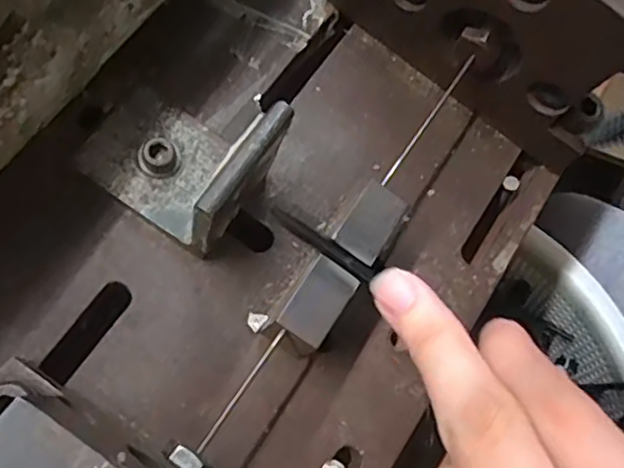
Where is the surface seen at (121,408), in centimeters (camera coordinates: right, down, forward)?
(-5.4, 5.0, 17.9)

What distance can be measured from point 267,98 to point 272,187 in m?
0.031

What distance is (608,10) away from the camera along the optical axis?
0.538ft

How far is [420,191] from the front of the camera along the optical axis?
0.216 meters

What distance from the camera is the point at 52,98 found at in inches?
8.43

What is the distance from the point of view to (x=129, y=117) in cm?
19.5

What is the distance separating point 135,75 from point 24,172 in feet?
0.151

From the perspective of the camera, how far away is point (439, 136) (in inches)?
8.84

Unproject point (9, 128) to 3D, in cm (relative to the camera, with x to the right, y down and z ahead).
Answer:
(-9.9, -3.4, 20.7)

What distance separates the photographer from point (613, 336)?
16.20 inches

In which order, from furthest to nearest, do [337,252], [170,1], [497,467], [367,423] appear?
1. [170,1]
2. [367,423]
3. [337,252]
4. [497,467]

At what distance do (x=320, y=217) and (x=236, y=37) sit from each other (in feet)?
0.224

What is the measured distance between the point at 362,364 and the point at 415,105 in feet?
0.306

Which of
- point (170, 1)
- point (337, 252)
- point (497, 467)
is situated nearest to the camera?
point (497, 467)

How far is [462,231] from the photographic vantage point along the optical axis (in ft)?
0.708

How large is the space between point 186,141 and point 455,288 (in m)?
0.100

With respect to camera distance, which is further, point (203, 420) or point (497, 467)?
point (203, 420)

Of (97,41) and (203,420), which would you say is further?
(97,41)

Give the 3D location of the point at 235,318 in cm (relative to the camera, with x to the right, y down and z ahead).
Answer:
(-2.3, 2.6, 19.2)

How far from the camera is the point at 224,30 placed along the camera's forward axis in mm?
215

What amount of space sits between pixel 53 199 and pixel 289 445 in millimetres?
102

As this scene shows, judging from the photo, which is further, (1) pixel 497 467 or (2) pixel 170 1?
(2) pixel 170 1

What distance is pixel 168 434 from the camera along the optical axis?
0.589 ft
